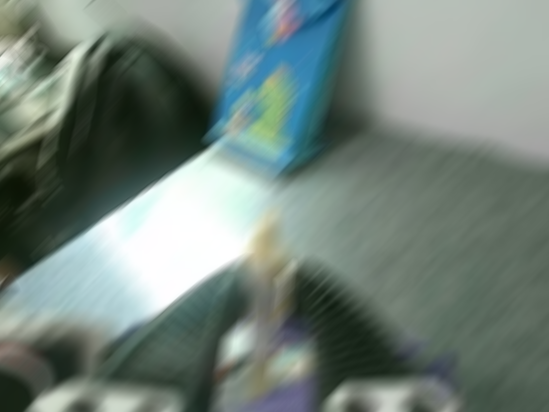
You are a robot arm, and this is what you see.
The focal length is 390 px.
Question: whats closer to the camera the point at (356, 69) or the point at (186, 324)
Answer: The point at (186, 324)

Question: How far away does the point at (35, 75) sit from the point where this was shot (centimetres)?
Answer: Around 146.2 centimetres

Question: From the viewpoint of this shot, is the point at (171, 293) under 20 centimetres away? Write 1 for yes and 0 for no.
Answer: 0

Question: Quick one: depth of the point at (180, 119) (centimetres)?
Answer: Around 78.3 centimetres

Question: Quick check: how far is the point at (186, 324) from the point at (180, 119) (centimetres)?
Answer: Around 73.8 centimetres

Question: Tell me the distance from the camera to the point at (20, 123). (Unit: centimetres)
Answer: Around 107.7 centimetres

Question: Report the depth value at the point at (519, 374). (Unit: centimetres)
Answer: Around 28.5 centimetres

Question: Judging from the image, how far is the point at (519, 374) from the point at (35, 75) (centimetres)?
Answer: Around 173.1 centimetres

